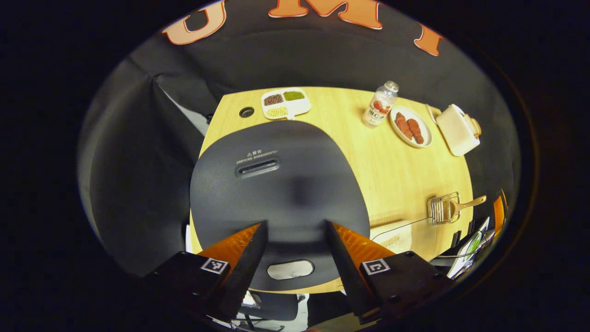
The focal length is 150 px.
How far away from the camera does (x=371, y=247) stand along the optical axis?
0.09m

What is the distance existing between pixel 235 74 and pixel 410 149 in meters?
0.80

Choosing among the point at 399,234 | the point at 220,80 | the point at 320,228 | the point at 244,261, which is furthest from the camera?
the point at 220,80

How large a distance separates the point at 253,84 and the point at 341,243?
73.8 cm

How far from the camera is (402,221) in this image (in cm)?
28.9

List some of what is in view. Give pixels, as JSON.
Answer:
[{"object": "wire chopstick holder", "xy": [442, 209]}]

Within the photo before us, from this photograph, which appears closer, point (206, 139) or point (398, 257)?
point (398, 257)

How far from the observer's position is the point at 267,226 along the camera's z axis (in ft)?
0.49

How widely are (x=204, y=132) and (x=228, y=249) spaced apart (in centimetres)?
122.0

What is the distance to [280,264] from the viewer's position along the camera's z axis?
0.13 metres

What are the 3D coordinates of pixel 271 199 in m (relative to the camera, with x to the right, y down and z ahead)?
(-0.026, 0.040, 0.162)

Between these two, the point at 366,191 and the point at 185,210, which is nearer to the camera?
the point at 366,191

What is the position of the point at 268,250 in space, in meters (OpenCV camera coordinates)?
(-0.030, 0.104, 0.139)

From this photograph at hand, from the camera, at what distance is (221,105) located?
51.5 cm

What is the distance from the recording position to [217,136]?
0.45m

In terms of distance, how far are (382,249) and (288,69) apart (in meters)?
0.66

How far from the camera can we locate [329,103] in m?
0.48

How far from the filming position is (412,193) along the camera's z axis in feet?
1.09
